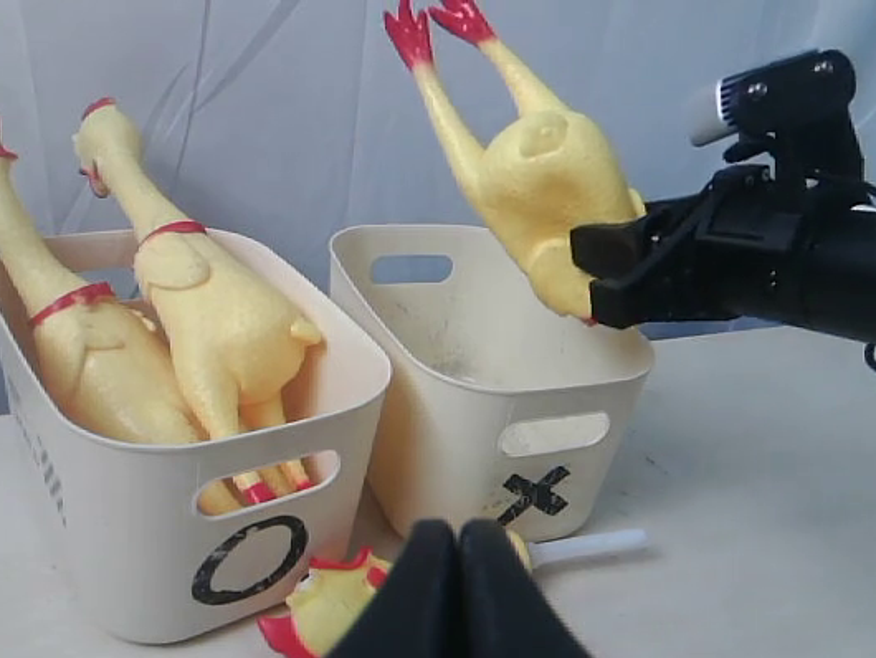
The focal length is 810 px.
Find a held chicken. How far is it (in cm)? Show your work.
Location: (544, 182)
Edges: (460, 184), (568, 106)
Apparent size = sqrt((568 - 460)**2 + (184 - 106)**2) = 133 px
Actual size ~ 7.2 cm
Distance from the camera = focal length * actual size / apparent size = 810 * 7.2 / 133 = 43.8 cm
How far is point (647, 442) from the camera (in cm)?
71.4
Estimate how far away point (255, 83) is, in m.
0.687
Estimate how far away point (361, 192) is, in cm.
78.2
